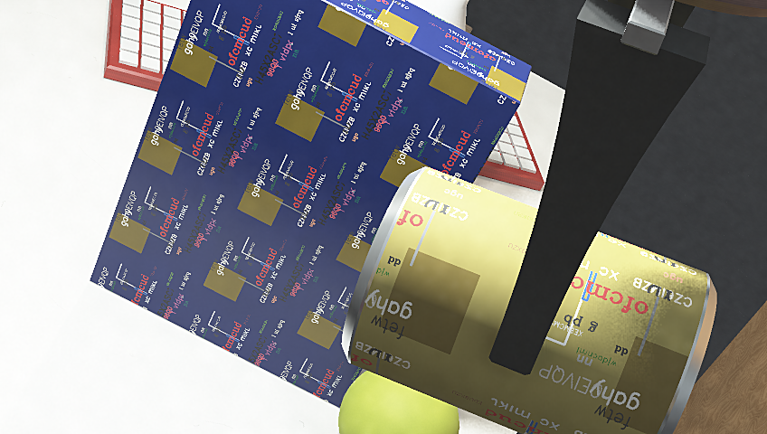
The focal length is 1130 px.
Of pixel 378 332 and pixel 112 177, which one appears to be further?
pixel 112 177

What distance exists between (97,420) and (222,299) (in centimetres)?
11.7

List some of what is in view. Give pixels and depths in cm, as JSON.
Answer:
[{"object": "box", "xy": [293, 167], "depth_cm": 69.1}]

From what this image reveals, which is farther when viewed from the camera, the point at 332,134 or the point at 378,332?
the point at 332,134

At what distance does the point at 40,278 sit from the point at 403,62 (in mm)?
304

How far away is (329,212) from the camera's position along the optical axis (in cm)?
70.2

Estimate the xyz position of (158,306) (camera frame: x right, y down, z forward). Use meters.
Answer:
(-0.155, 0.061, 0.776)

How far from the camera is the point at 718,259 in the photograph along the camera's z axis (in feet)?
9.059

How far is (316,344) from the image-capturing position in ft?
2.495

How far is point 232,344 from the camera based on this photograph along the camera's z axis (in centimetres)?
77.9

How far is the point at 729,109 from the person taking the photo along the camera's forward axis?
3.494 metres

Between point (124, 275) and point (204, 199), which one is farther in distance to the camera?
point (124, 275)

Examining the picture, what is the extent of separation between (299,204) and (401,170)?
2.86 inches

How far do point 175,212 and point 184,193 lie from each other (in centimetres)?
1.8

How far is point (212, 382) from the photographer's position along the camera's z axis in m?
0.757

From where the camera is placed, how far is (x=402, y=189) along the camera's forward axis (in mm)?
374

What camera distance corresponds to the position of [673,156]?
3.084m

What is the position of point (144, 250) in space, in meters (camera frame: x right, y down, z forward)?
(-0.160, 0.023, 0.754)
